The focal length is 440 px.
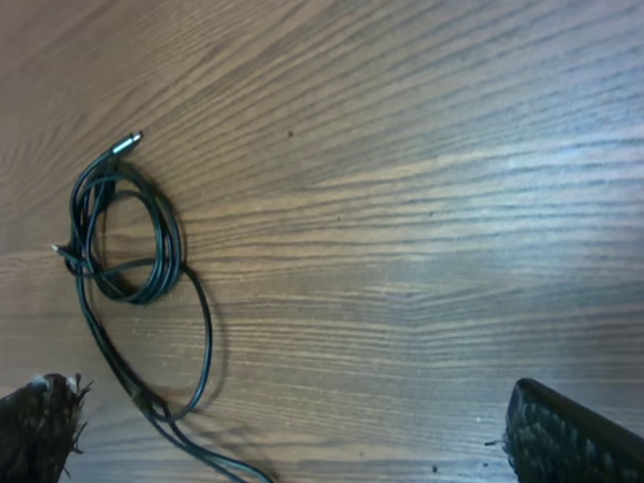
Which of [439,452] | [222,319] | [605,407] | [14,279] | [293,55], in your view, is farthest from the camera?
[14,279]

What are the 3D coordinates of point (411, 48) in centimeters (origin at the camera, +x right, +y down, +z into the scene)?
(5.0, -10.8, 24.5)

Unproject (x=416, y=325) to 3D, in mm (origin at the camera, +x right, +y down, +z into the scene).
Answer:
(53, 47, 249)

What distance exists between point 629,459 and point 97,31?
0.478 m

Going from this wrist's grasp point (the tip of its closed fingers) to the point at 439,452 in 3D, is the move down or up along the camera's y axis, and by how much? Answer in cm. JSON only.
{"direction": "down", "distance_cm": 8.3}

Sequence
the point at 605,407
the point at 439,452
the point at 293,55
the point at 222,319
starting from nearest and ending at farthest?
the point at 605,407 → the point at 439,452 → the point at 293,55 → the point at 222,319

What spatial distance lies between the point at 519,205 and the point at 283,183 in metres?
0.145

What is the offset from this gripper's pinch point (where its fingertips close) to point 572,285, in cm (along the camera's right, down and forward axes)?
(12.3, -1.4, 11.6)

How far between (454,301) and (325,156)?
0.116m

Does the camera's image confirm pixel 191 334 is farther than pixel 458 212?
Yes

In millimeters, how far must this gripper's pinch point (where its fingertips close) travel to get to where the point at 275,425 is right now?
230

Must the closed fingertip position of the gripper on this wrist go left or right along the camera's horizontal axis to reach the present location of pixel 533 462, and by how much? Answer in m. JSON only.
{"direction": "right", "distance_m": 0.048}

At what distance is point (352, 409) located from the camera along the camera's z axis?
27.2 centimetres

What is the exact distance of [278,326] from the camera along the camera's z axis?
29.9cm

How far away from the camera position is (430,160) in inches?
9.54

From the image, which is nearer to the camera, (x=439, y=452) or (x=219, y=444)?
(x=439, y=452)

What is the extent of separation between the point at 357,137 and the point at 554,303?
0.138 metres

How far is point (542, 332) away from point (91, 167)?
15.26 inches

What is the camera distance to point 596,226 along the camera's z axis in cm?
20.5

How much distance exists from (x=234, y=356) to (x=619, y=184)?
0.257 m

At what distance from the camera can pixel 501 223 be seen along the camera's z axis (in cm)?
22.5

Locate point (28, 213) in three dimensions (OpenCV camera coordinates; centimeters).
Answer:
(-33.3, -3.1, 47.4)

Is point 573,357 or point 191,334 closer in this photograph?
point 573,357

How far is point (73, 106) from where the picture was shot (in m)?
0.420

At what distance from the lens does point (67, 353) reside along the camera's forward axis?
1.440 feet

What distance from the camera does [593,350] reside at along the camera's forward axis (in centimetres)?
20.7

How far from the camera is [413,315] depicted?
0.250 meters
